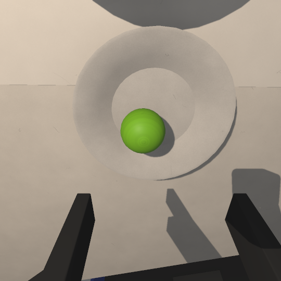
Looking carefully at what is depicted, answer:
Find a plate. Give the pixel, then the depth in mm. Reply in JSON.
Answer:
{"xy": [160, 86], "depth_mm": 184}

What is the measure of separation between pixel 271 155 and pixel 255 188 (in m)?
0.049

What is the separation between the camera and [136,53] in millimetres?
162

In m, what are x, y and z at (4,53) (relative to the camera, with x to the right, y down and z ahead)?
(-0.113, -0.073, 0.173)

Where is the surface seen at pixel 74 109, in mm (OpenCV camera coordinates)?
(-56, -27, 176)

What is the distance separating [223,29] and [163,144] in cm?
11.6

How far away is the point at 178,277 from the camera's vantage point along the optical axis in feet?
6.757

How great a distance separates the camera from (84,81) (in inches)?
6.53

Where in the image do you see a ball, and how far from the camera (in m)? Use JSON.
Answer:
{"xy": [142, 130], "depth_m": 0.163}

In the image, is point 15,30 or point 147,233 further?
point 147,233

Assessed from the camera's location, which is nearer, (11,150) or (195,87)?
(195,87)

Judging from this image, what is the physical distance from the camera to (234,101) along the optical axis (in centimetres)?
17.4

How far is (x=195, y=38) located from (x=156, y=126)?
72mm

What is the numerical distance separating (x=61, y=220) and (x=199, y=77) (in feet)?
0.807

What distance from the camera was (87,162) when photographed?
23.0 cm

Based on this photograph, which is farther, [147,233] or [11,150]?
[147,233]

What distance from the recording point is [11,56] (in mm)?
174

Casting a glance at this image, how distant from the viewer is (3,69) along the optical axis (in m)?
0.179

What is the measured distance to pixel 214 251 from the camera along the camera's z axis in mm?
317
